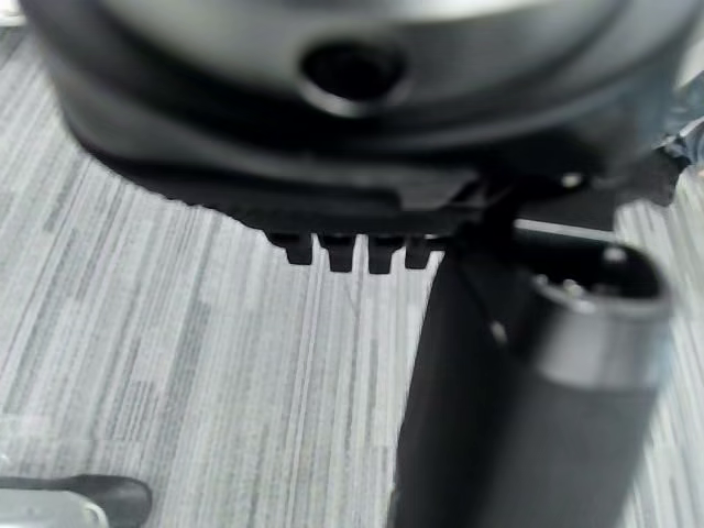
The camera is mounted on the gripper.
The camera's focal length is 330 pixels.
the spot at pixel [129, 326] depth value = 496 mm.
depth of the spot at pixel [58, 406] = 448 mm.
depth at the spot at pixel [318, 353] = 566 mm.
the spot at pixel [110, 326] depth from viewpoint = 489 mm.
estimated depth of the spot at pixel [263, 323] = 550 mm.
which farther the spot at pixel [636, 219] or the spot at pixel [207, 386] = The spot at pixel [636, 219].
